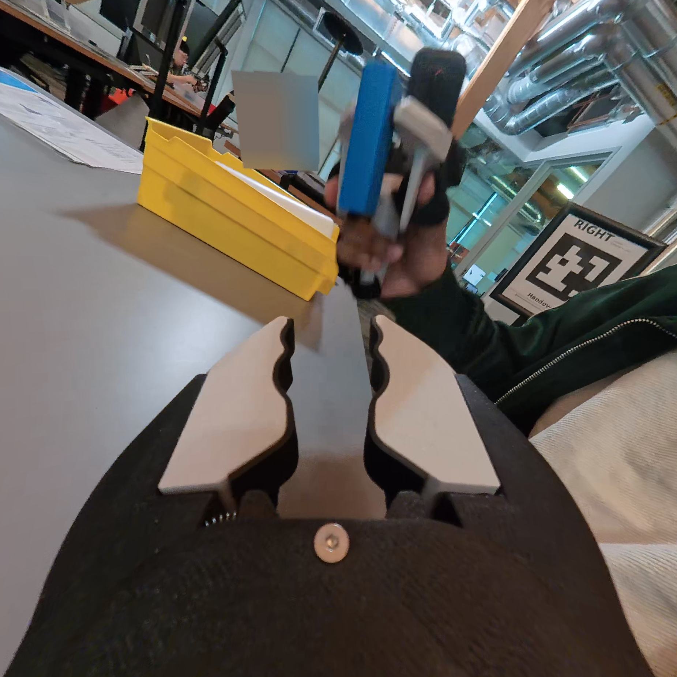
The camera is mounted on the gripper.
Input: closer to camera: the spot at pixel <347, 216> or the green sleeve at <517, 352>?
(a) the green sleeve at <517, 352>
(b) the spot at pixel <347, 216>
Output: b
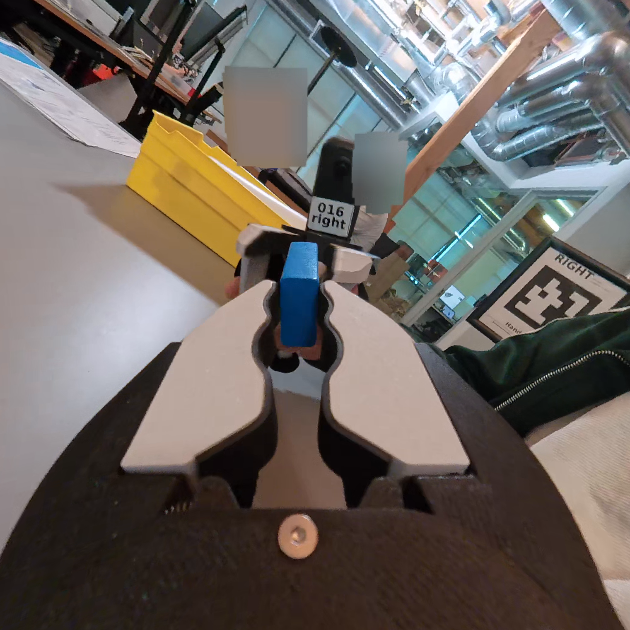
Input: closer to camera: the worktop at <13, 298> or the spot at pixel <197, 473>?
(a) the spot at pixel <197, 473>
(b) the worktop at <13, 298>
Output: a
